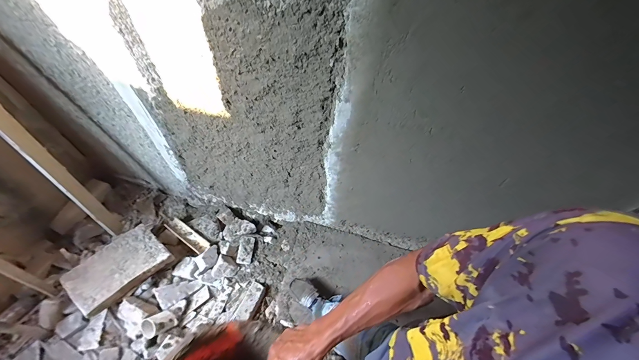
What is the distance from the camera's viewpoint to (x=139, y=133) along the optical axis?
4.052 feet

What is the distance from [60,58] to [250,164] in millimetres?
756

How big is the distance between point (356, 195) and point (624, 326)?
0.992 meters

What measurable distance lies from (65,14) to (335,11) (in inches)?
32.39

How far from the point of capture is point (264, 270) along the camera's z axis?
57.07 inches

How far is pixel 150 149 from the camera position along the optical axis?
1.314 meters

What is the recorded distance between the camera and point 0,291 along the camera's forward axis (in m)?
1.217

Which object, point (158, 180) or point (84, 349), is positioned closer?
point (84, 349)

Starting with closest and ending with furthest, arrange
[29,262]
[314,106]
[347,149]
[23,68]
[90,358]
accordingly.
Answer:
1. [314,106]
2. [347,149]
3. [23,68]
4. [90,358]
5. [29,262]

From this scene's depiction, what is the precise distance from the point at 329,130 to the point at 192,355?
69.1 centimetres

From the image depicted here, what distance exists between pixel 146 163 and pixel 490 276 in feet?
5.336

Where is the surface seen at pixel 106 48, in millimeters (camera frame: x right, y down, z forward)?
(-684, -420, 860)

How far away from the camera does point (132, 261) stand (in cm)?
131.8

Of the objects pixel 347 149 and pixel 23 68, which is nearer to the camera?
pixel 347 149

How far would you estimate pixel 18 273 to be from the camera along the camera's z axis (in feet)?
3.823

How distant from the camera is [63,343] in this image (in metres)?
1.214

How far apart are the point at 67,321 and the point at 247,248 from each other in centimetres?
84.9

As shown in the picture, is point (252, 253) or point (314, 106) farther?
point (252, 253)

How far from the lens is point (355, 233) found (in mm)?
1455

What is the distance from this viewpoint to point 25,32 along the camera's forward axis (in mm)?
899

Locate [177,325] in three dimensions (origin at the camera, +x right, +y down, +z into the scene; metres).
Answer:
(-0.671, 0.691, 1.273)

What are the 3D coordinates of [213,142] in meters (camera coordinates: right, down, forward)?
(-0.445, -0.159, 1.130)

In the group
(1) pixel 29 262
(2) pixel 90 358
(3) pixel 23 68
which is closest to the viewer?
(3) pixel 23 68
